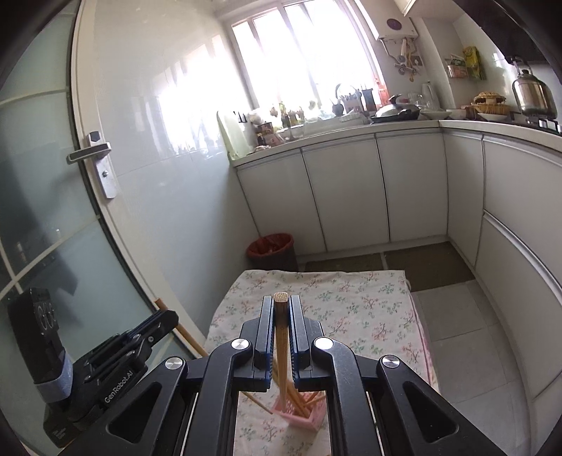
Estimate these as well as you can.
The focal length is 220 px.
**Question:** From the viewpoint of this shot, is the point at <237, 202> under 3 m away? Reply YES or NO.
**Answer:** YES

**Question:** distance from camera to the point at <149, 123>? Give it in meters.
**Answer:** 0.57 m

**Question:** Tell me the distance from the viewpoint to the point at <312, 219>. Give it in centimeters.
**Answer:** 121 cm

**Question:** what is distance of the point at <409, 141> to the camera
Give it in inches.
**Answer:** 34 in

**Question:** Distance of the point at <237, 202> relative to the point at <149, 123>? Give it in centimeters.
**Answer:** 66 cm

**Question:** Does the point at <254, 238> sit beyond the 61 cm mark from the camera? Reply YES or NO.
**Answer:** YES

